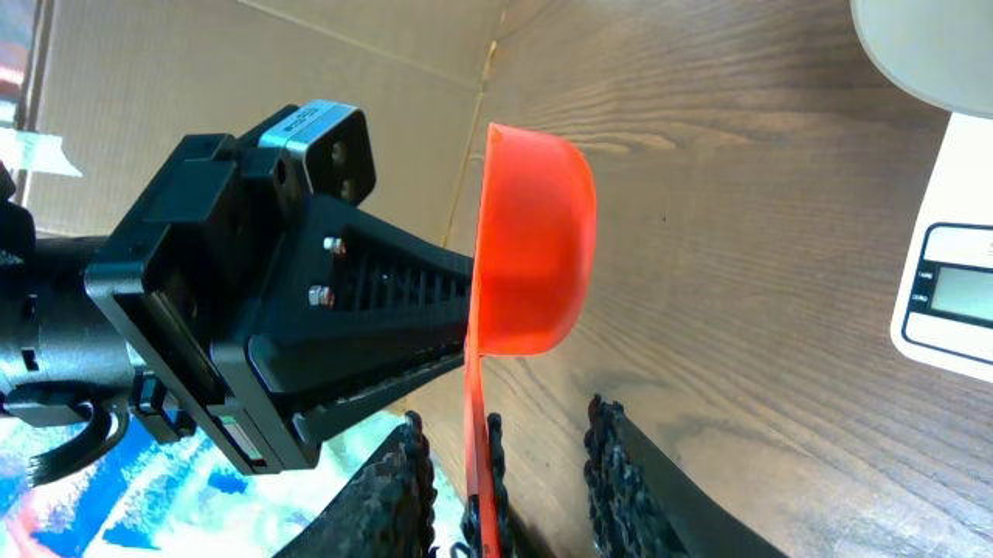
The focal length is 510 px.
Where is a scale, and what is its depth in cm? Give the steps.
Location: (942, 312)
Opposite edges: (941, 148), (941, 366)
Size in the image = 366 - 148 = 218 px
Real size: about 9.8 cm
Depth = focal length * real size / size in the image = 510 * 9.8 / 218 = 22.9 cm
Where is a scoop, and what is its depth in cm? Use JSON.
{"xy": [536, 234], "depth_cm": 11.3}
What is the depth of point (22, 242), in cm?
14.4
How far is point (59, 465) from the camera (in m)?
0.138
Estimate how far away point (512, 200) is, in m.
0.112
